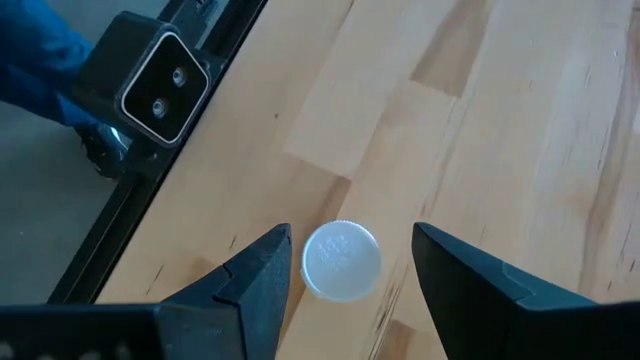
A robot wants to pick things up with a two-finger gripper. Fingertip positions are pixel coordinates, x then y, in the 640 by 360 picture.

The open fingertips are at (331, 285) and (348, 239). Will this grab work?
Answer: No

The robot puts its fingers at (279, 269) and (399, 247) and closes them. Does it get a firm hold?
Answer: Yes

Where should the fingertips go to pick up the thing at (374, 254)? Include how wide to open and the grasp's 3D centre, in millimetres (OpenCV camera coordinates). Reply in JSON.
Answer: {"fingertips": [[326, 321], [352, 207]], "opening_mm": 48, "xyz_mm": [6, 34, 136]}

